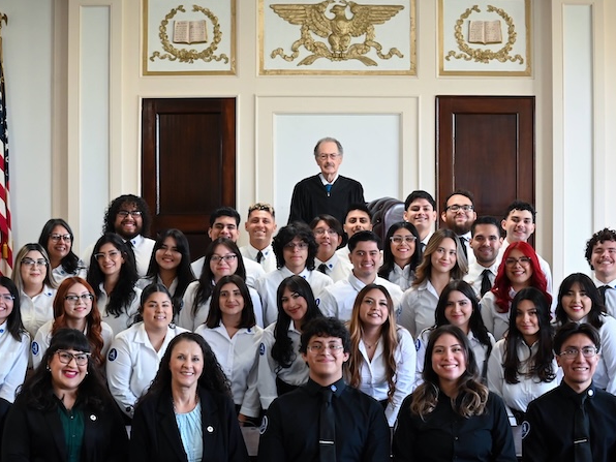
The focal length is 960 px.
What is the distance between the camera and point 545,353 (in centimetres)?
426

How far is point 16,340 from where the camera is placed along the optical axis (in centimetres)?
459

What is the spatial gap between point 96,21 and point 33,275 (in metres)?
3.36

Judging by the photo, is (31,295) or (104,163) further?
(104,163)

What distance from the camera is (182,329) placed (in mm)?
4887

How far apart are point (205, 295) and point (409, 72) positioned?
352cm

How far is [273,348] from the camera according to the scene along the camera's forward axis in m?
4.58

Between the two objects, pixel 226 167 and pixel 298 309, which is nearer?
pixel 298 309

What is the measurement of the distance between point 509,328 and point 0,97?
5.02 metres

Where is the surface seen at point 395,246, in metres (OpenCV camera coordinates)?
(0.48, 0.09, 5.31)

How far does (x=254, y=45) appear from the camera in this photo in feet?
25.6

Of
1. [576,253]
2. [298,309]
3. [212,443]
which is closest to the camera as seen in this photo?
[212,443]

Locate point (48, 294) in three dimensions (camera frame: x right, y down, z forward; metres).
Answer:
(-1.38, 0.34, 5.11)

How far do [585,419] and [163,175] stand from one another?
16.0 feet

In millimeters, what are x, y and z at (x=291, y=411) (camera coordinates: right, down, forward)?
(-64, 719, 3810)

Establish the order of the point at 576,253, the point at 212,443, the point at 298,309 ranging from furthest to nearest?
1. the point at 576,253
2. the point at 298,309
3. the point at 212,443

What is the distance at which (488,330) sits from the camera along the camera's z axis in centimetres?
482

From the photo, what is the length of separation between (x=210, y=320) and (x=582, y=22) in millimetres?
4602

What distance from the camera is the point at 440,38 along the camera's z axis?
786 cm

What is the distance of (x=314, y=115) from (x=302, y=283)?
356 cm

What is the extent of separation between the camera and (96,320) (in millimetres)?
4635

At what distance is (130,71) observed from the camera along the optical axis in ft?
25.8

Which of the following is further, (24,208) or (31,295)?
(24,208)
